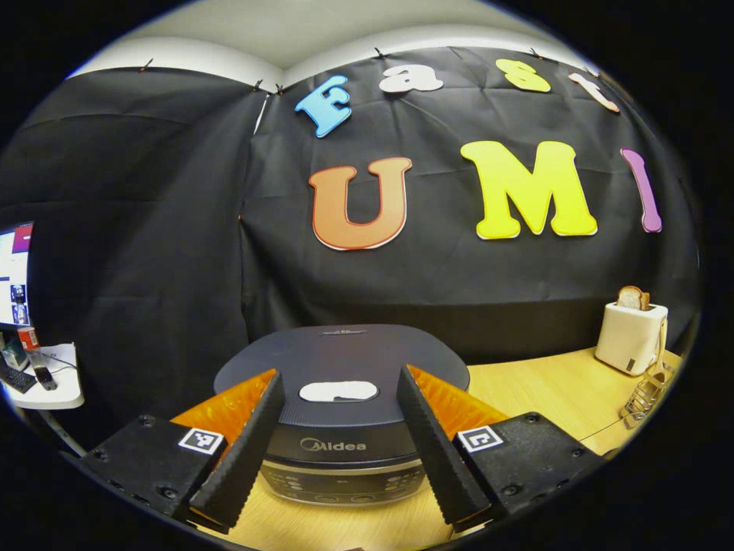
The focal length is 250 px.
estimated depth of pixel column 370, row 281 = 59.1 centimeters
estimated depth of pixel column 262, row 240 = 68.7 centimeters
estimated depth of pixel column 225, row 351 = 63.5 centimeters
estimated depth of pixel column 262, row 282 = 70.6 centimeters
